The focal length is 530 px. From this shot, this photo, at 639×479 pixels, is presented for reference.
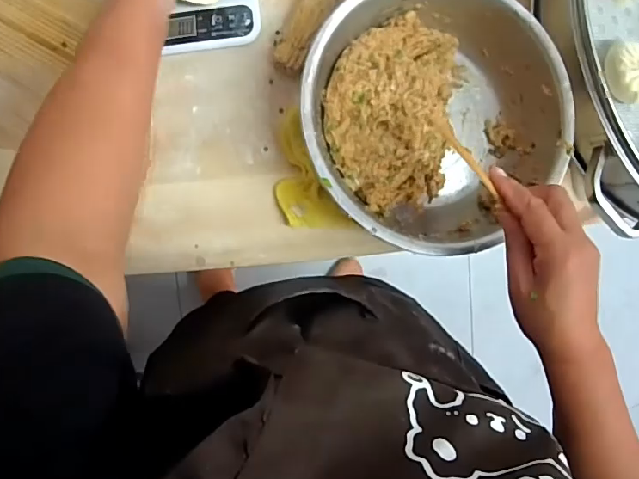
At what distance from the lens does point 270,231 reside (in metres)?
0.547

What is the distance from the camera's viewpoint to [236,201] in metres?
0.544

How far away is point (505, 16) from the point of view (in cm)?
47.6

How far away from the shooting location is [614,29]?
0.486 metres

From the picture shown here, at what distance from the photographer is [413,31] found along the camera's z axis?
20.92 inches

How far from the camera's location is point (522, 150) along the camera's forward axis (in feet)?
1.726

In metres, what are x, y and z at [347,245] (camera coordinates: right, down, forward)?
(0.030, 0.007, 0.560)

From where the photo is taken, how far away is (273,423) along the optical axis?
0.245 m

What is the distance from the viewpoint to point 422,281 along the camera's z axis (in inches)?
58.20

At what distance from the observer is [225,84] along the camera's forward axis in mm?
535
